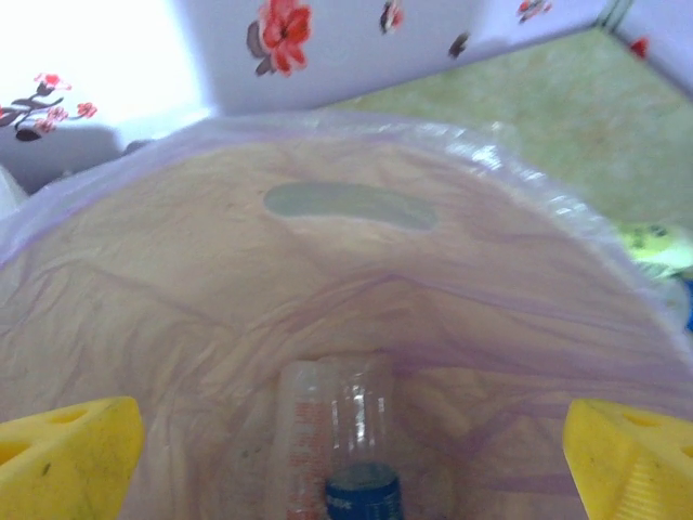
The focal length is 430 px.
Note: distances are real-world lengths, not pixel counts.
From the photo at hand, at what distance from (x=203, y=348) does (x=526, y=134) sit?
0.532 meters

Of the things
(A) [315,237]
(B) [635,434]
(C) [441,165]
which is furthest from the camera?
(A) [315,237]

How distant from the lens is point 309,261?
266 mm

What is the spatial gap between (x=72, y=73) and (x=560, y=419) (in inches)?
22.21

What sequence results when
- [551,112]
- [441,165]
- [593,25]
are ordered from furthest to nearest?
[593,25] → [551,112] → [441,165]

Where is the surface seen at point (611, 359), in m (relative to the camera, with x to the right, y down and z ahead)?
(0.106, 0.040, 0.170)

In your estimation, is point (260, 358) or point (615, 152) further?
point (615, 152)

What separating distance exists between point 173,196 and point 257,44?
1.382ft

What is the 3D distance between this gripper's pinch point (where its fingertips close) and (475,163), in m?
0.118

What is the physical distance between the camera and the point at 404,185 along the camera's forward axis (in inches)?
8.04

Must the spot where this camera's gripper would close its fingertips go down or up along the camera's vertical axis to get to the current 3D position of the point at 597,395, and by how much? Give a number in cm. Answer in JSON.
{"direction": "down", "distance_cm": 2.9}

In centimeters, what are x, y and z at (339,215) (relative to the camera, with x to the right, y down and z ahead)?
(-0.4, -2.4, 23.1)

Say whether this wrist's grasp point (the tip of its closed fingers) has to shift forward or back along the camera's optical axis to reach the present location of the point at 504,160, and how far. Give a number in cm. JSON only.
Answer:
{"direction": "forward", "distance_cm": 7.5}

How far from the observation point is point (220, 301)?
26.5cm

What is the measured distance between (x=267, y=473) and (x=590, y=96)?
26.90 inches

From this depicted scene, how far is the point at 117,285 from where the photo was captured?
0.199m

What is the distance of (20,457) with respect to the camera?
64 millimetres

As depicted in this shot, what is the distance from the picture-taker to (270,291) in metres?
0.284

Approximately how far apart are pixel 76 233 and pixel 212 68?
1.435ft

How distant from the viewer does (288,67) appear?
575mm

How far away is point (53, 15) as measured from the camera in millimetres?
420

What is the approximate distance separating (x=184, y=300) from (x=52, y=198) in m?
0.099

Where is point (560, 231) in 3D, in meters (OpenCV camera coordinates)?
(0.086, -0.011, 0.171)

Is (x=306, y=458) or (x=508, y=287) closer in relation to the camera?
(x=508, y=287)

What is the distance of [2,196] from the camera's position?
417 mm

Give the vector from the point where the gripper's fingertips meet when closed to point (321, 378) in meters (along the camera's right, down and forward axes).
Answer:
(-0.023, 0.073, 0.272)
